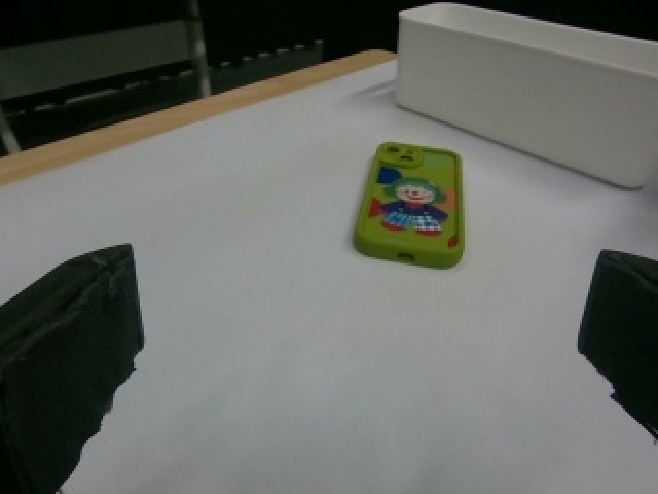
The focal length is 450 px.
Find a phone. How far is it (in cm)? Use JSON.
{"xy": [410, 215], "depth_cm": 32.8}
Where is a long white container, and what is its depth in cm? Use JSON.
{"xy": [587, 97], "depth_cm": 36.2}
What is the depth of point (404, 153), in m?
0.398
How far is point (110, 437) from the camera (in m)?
0.206
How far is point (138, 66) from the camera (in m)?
1.740
